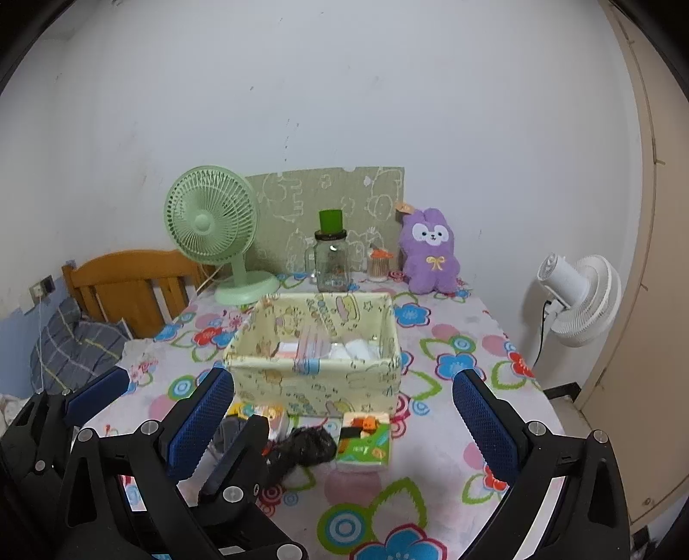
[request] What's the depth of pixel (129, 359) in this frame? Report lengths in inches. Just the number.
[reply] 21.1
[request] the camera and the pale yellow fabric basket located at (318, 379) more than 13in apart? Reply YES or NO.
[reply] NO
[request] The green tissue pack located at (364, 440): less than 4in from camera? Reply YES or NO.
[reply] NO
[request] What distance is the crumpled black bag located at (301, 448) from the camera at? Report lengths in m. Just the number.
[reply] 0.229
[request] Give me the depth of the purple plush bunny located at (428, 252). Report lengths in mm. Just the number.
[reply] 569
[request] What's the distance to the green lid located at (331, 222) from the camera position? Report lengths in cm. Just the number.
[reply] 54.6
